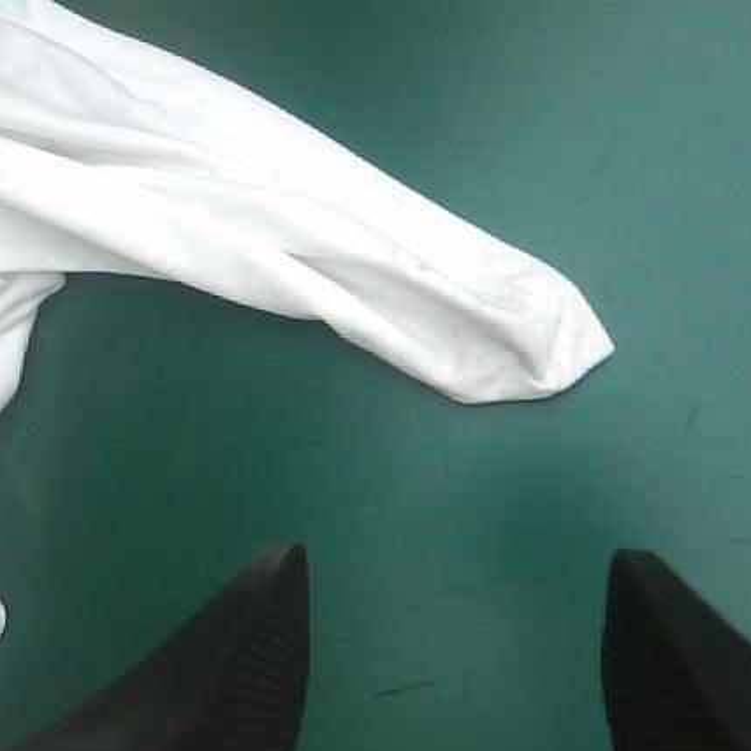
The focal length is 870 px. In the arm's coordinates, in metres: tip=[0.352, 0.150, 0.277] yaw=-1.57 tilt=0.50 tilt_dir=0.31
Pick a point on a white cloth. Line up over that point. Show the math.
White cloth: at (55, 145)
Going straight down, the gripper lands at: (533, 534)
Offset right in the image ≈ -0.189 m
Offset up in the image ≈ 0.146 m
Image right, in the arm's axes = (cos(yaw), sin(yaw)) = (cos(-1.57), sin(-1.57)) = (0.001, -1.000)
Image up, in the arm's axes = (-sin(yaw), cos(yaw)) = (1.000, 0.001)
Move = offset right * image right + offset up * image up = -0.189 * (0.001, -1.000) + 0.146 * (1.000, 0.001) = (0.146, 0.189) m
Target = tip + move = (0.352, 0.150) + (0.146, 0.189) = (0.498, 0.339) m
Length of the move = sqrt(0.146^2 + 0.189^2) = 0.239 m
Already lined up (within 0.02 m)? 0.239 >= 0.02, so no
